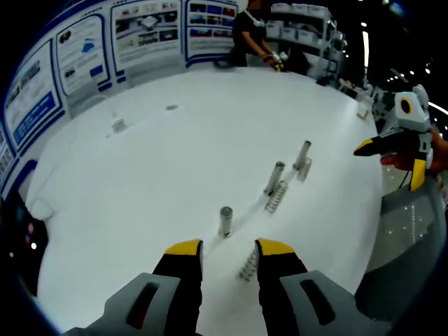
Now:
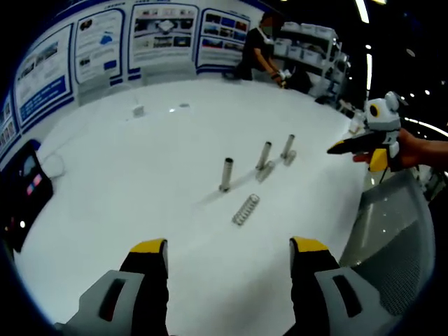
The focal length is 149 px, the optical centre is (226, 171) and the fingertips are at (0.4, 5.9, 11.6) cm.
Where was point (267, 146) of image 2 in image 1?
[277, 168]
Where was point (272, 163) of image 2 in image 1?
[285, 183]
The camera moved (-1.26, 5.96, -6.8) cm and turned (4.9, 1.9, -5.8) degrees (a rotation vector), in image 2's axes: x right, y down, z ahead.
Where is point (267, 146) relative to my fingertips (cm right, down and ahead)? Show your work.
Match in image 1: (277, 168)
Lens distortion: small
Corrected for the turn = (277, 168) rotated by (-4.9, -1.9, 5.8) degrees = (271, 186)
Shift in y = 186 - 146 = 40 px
Pixels from centre = 186 - 171 = 15 px
Depth = (focal length · move down - pixels from centre · move ahead) / shift = (149 · 5.96 - 15 · (-6.8)) / 40 = (888.04 - (-102)) / 40 = 990.04 / 40 = 24.8 cm
Right of the camera ≈ 7.0 cm
Down from the camera ≈ -4.3 cm
From the fingertips = (right, down, depth) - fingertips = (7.0, -4.3, 24.8) - (0.4, 5.9, 11.6) = (6.6, -10.2, 13.2) cm
Between the fingers? no
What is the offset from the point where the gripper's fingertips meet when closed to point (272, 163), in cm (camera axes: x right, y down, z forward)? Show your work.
Match in image 1: (285, 183)
Lens distortion: small
Corrected for the turn = (285, 183) rotated by (-4.9, -1.9, 5.8) degrees = (278, 201)
Shift in y = 201 - 163 = 38 px
Pixels from centre = 201 - 171 = 30 px
Depth = (focal length · move down - pixels from centre · move ahead) / shift = (149 · 5.96 - 30 · (-6.8)) / 38 = (888.04 - (-204)) / 38 = 1092.04 / 38 = 28.7 cm
Right of the camera ≈ 9.3 cm
Down from the camera ≈ -1.6 cm
From the fingertips = (right, down, depth) - fingertips = (9.3, -1.6, 28.7) - (0.4, 5.9, 11.6) = (8.9, -7.5, 17.1) cm
Between the fingers? no
